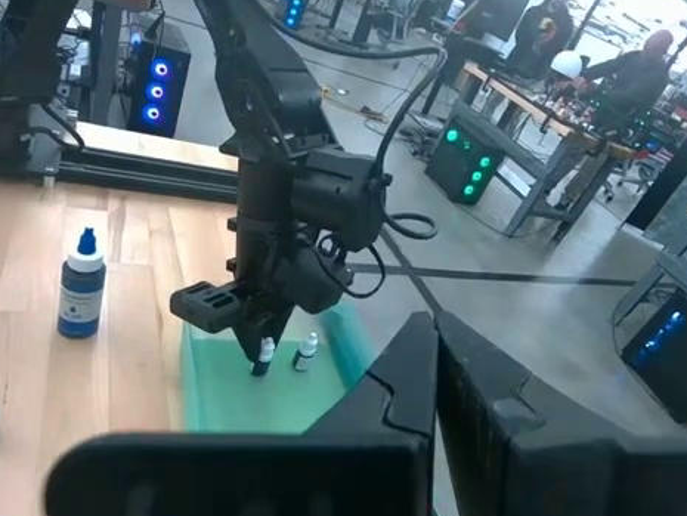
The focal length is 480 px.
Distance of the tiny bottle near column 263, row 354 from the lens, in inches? 19.5 inches
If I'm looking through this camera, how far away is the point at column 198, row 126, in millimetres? 3160 millimetres
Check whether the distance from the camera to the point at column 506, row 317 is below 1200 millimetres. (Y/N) N
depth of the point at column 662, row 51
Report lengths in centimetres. 327.7 centimetres
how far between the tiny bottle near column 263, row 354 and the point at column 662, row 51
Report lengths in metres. 3.998 metres
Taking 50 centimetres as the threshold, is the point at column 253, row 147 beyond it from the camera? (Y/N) N
